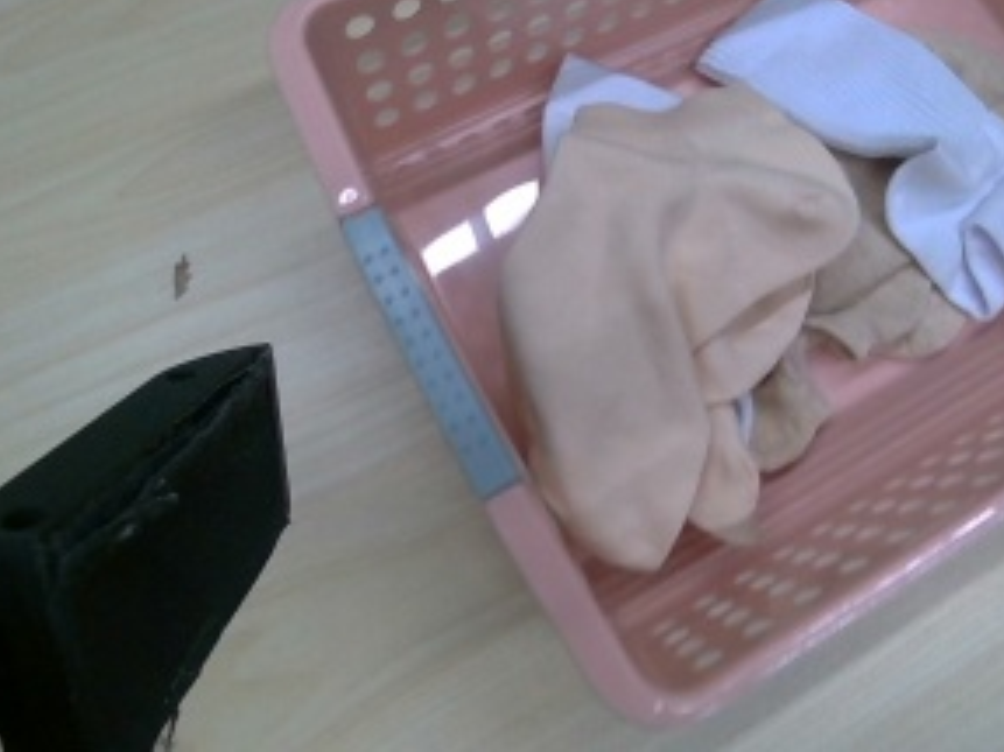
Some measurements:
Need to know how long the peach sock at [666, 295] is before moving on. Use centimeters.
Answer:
Tip to tip, the peach sock at [666, 295] measures about 15.3 centimeters.
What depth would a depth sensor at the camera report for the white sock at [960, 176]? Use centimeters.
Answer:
The image puts the white sock at [960, 176] at a depth of 26.8 centimeters.
